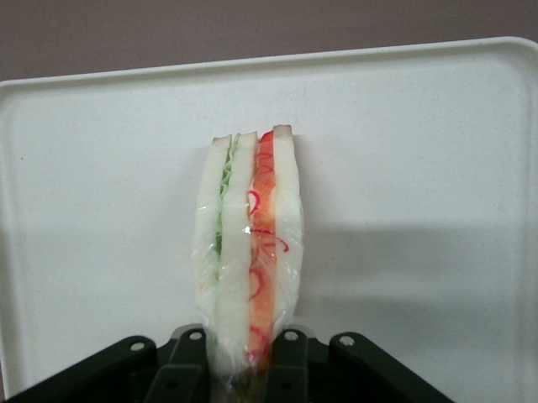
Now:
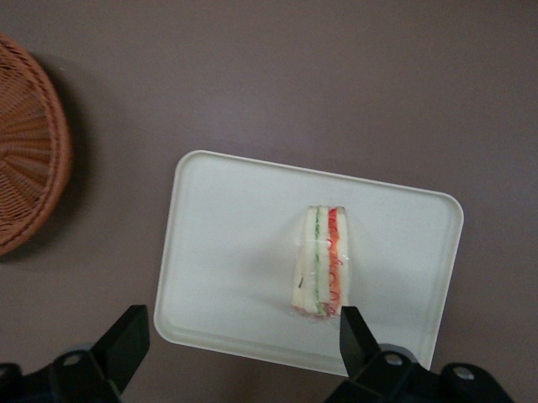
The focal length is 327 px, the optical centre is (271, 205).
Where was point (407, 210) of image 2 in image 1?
[428, 99]
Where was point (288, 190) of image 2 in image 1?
[182, 117]
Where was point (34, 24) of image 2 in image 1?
out of view
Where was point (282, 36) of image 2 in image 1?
out of view
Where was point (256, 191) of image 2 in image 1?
[126, 135]
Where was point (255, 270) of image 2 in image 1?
[161, 283]
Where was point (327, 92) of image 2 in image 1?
out of view
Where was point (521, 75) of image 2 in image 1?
out of view
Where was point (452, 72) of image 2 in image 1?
out of view
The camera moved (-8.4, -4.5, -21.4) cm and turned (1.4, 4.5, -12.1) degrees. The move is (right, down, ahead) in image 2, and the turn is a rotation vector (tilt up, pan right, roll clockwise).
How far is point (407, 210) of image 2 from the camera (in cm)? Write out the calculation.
Match in image 1: (428, 99)
Lens distortion: small
With the camera's turn undone = (428, 99) rotated by (-1.4, -4.5, 12.1) degrees = (414, 142)
Disparity in y = 142 - 210 = -68 px
Pixels from centre = 142 - 205 = -63 px
Depth = (focal length * move down - pixels from centre * move ahead) / disparity = (327 * (-4.5) - (-63) * (-21.4)) / (-68) = (-1471.5 - 1348.2) / (-68) = -2819.7 / (-68) = 41.5 cm
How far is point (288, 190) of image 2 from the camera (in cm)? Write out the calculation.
Match in image 1: (182, 117)
Lens distortion: small
With the camera's turn undone = (182, 117) rotated by (-1.4, -4.5, 12.1) degrees = (175, 104)
Disparity in x = 175 - 288 = -113 px
Pixels from centre = 175 - 271 = -96 px
Depth = (focal length * move right - pixels from centre * move ahead) / disparity = (327 * (-8.4) - (-96) * (-21.4)) / (-113) = (-2746.8 - 2054.4) / (-113) = -4801.2 / (-113) = 42.5 cm
